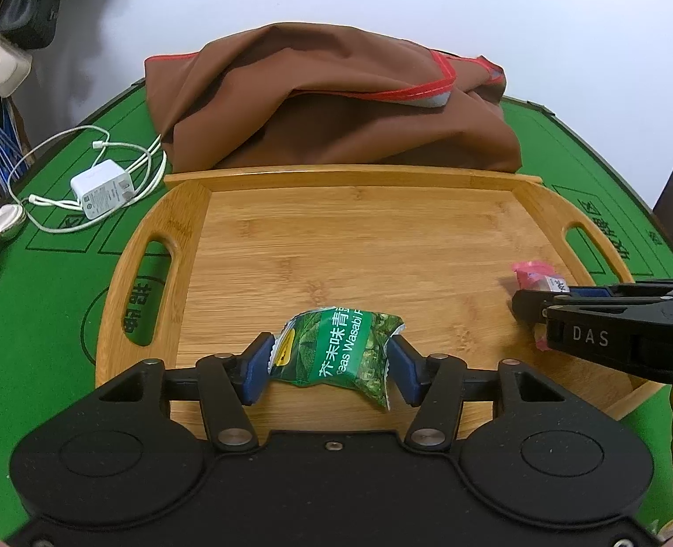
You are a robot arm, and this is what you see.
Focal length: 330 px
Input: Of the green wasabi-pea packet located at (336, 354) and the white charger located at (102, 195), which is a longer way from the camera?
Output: The white charger.
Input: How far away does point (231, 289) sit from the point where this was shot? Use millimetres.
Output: 196 mm.
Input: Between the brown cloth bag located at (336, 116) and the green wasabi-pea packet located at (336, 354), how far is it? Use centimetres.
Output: 19.9 cm.
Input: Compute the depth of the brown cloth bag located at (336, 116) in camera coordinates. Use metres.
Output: 0.254 m.
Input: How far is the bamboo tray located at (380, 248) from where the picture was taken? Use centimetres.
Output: 22.9 cm.
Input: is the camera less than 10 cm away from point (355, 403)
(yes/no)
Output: No.
